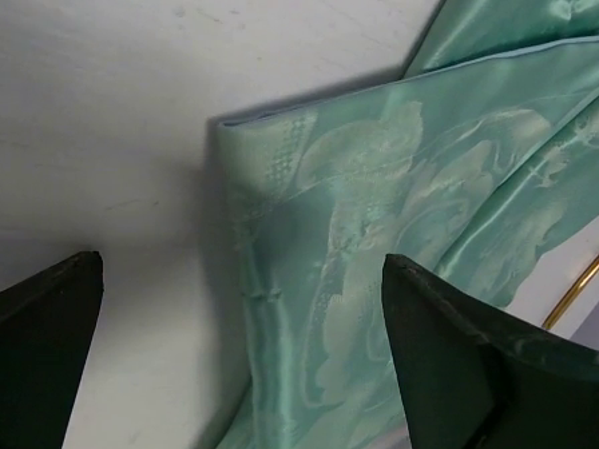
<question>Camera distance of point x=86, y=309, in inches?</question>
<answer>5.3 in</answer>
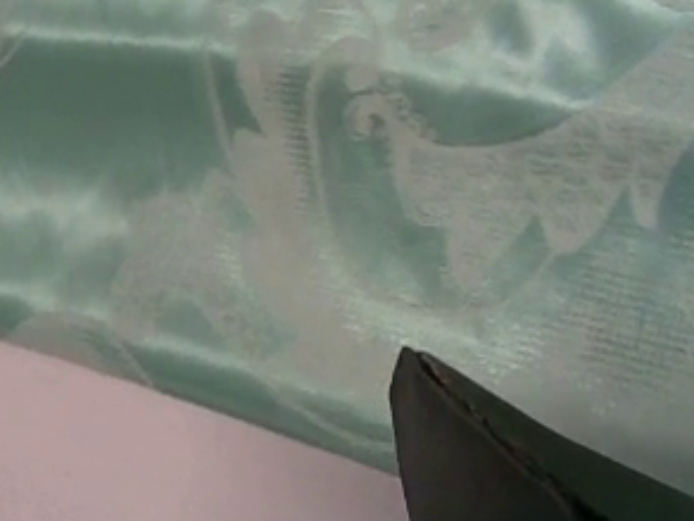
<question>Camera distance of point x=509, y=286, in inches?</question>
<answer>10.7 in</answer>
